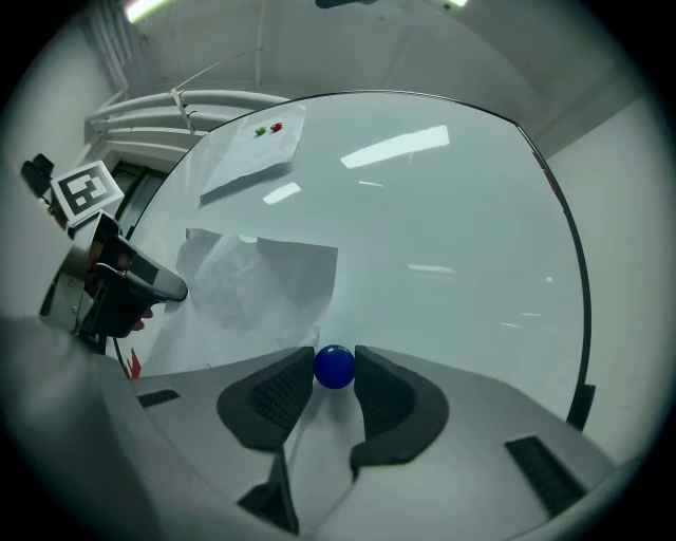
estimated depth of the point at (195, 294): 15.4 cm
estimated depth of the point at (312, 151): 21.4 cm
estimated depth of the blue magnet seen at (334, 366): 10.1 cm
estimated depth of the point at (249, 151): 25.7 cm
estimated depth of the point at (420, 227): 13.8 cm
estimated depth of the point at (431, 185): 15.3 cm
